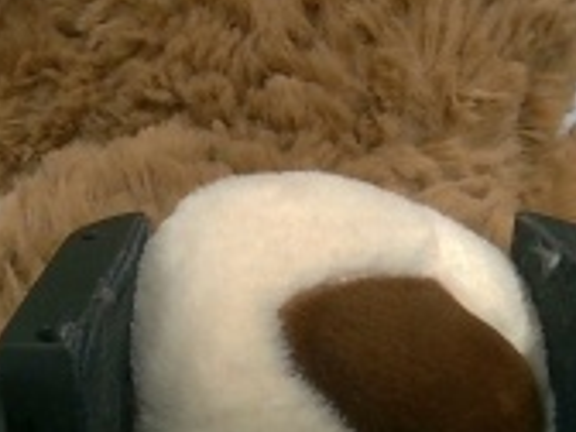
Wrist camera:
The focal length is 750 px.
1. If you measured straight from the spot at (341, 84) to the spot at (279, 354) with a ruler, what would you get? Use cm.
7.1 cm.
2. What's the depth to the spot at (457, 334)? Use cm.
8.7 cm.
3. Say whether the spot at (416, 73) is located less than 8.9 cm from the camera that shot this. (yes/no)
No.
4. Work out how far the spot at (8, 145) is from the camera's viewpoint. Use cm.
16.2 cm.
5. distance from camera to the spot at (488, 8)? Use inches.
5.8 in.
